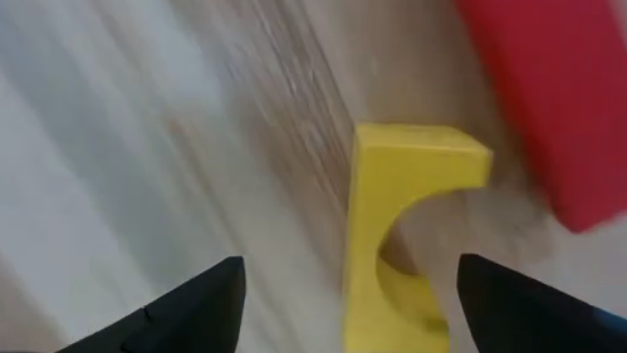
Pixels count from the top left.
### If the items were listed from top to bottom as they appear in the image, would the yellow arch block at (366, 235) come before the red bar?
no

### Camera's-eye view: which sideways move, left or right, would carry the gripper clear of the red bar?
left

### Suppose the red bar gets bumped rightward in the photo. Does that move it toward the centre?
no

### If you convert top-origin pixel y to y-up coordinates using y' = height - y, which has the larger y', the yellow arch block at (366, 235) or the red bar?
the red bar

